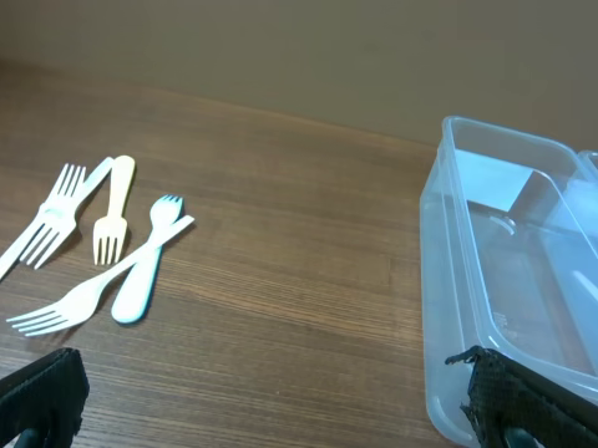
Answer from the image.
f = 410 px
Question: Poking the container at pixel [541, 260] so it moves toward the image's vertical centre line: right or left side?
Answer: right

Question: Because of the container at pixel [541, 260], which side of the frame is the risky lane, right or left?
Answer: right

